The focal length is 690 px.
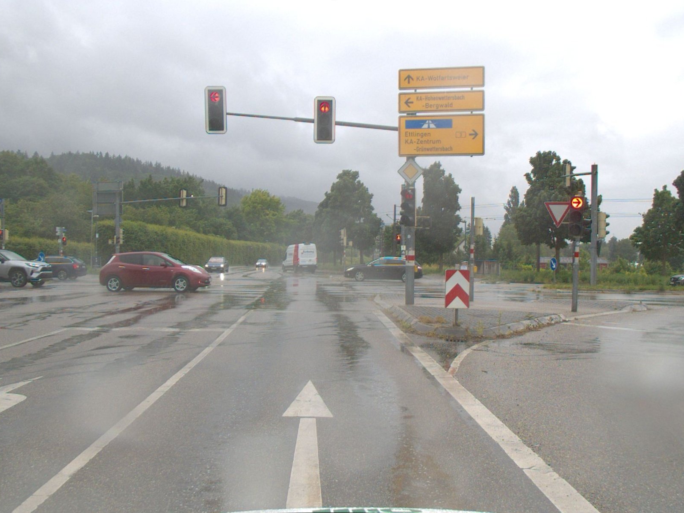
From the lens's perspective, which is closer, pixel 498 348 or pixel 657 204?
pixel 498 348

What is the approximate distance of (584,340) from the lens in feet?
44.8

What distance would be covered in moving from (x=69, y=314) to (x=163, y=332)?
16.3 feet

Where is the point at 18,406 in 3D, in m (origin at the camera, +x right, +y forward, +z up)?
(-3.17, 6.72, -1.40)

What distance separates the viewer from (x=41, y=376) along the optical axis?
844 cm

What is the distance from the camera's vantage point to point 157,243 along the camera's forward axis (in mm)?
65299

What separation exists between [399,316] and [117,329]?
655 cm

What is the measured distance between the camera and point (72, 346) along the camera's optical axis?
432 inches

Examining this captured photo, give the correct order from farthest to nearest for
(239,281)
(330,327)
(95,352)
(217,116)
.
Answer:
(239,281) → (217,116) → (330,327) → (95,352)

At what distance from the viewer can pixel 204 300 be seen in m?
21.9

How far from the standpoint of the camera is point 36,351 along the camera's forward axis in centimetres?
1055

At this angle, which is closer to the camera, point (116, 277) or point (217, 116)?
point (217, 116)

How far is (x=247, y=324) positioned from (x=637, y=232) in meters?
61.2

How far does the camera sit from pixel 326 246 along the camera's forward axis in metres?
77.5

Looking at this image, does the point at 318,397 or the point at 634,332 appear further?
the point at 634,332

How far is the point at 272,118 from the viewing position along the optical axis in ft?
70.0

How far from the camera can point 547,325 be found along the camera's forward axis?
16192 mm

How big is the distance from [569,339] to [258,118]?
11.8m

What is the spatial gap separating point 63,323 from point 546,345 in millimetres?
9911

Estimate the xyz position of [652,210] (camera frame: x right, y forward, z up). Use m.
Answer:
(29.83, 66.80, 4.26)

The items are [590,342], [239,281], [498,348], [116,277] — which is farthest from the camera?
[239,281]

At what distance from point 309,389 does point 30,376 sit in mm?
3485

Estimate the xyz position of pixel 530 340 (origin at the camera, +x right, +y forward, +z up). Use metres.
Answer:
(3.68, 13.57, -1.56)
